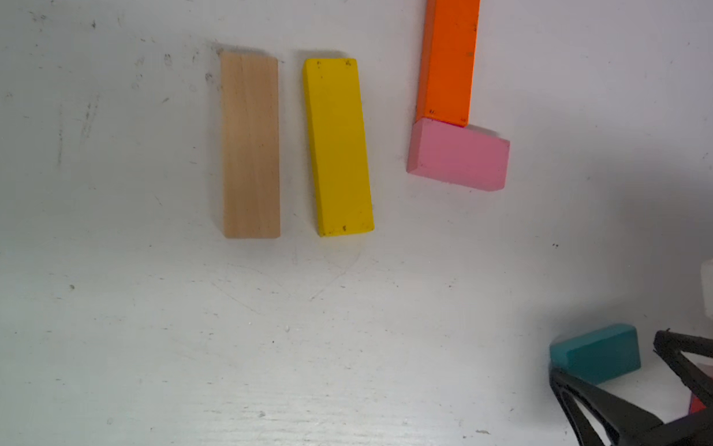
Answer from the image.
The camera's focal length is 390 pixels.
The direct distance between the pink block near (x=458, y=155) and the orange block near (x=449, y=39) works out to 6.3 centimeters.
The z-distance from the camera to the pink block near (x=458, y=155) is 23.3 centimeters.
The orange block near (x=449, y=39) appears at a camera distance of 23.9 centimeters.
